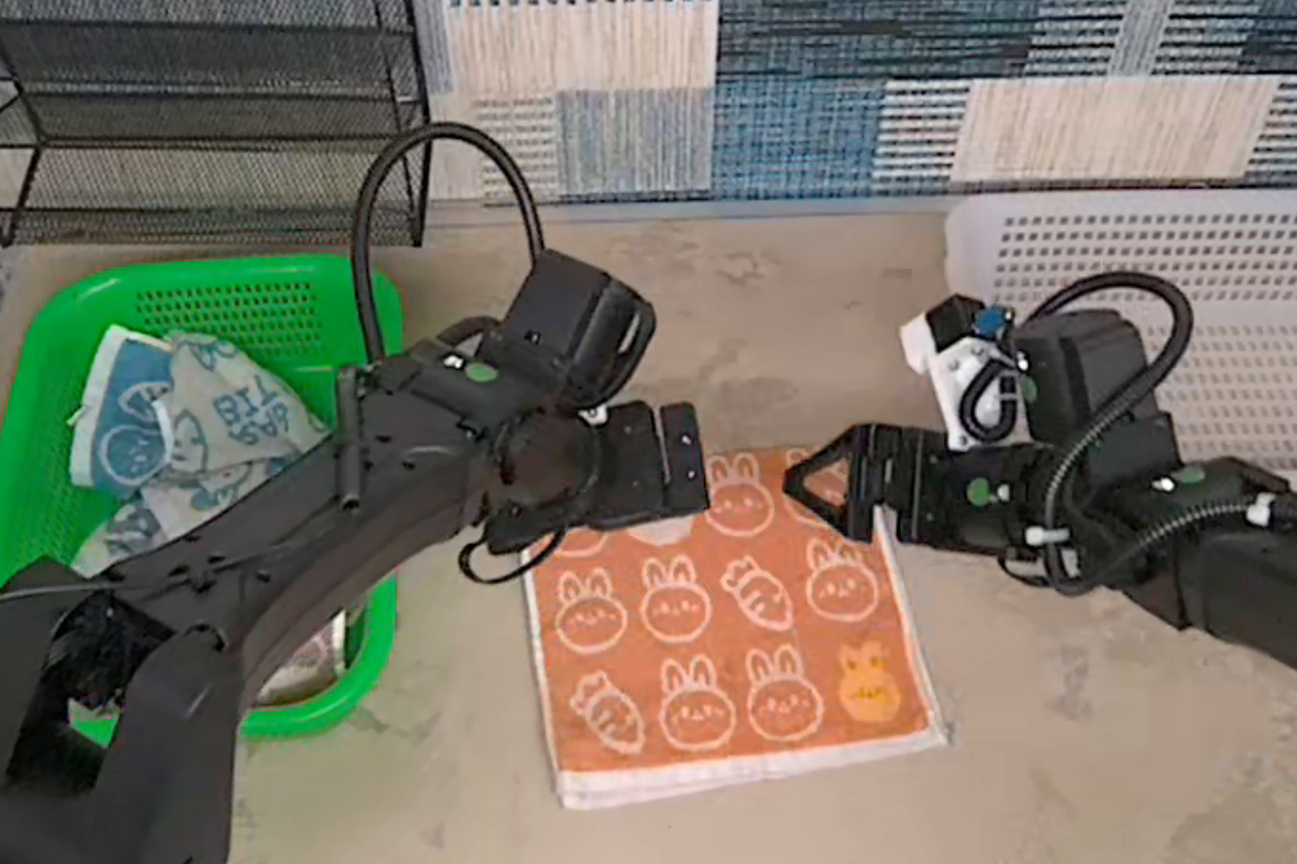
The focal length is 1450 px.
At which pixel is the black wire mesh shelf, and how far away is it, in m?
(111, 27), 1.114 m
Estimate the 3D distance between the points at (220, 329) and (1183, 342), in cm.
68.8
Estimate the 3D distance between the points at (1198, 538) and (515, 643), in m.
0.481
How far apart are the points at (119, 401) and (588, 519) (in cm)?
41.8
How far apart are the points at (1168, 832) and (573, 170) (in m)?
0.682
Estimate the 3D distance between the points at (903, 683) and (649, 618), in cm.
17.2
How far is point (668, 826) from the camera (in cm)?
90.0
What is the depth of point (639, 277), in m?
1.187
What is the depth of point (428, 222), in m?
1.117
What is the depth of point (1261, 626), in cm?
62.5
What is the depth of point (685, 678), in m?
0.950
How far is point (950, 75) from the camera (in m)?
1.175
